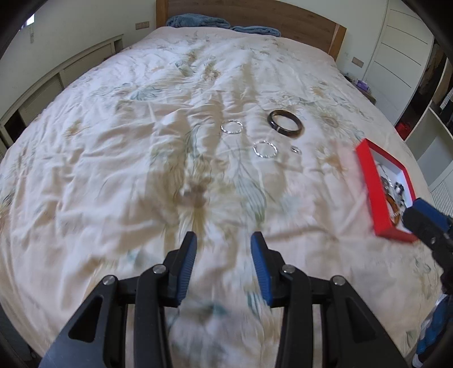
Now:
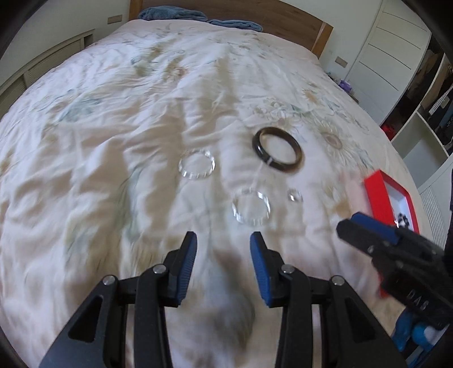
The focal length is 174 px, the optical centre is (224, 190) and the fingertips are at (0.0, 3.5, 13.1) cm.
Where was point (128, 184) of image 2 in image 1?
[191, 133]
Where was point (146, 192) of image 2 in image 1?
[203, 136]
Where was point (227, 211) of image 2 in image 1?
[250, 151]
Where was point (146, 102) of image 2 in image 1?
[195, 93]
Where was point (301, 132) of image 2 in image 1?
[303, 114]
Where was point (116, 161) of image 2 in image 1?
[183, 120]
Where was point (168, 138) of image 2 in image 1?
[214, 112]
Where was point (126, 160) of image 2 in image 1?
[189, 121]
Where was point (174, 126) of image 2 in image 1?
[217, 106]
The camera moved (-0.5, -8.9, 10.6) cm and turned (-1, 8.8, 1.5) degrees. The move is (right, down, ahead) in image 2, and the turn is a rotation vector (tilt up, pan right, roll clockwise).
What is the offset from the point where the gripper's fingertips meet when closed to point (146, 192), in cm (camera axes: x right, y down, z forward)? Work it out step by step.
Match in image 1: (203, 136)
Lens distortion: too large to triangulate
Depth by eye ≈ 14.8 cm
Right of the camera ≈ -7.1 cm
Down from the camera ≈ 0.2 cm
Offset = (right, down, depth) - fingertips = (-7.1, 0.2, 14.8) - (0.0, 3.5, 13.1) = (-7.1, -3.3, 1.7) cm
Between the fingers? no
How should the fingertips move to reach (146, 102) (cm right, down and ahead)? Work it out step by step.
Match in image 1: (195, 93)
Lens distortion: too large to triangulate
Depth by eye ≈ 21.7 cm
Right of the camera ≈ -11.7 cm
Down from the camera ≈ -13.2 cm
Offset = (right, down, depth) - fingertips = (-11.7, -13.2, 21.7) - (0.0, 3.5, 13.1) = (-11.7, -16.7, 8.6) cm
Between the fingers? no
